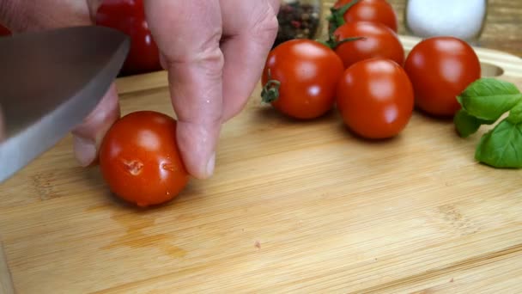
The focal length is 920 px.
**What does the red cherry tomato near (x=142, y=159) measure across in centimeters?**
3.7cm

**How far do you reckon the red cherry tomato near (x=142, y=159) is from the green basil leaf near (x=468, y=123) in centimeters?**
14.9cm

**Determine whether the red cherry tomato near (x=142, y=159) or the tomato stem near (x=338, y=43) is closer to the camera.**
the red cherry tomato

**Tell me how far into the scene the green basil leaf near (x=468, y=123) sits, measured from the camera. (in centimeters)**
41.5cm

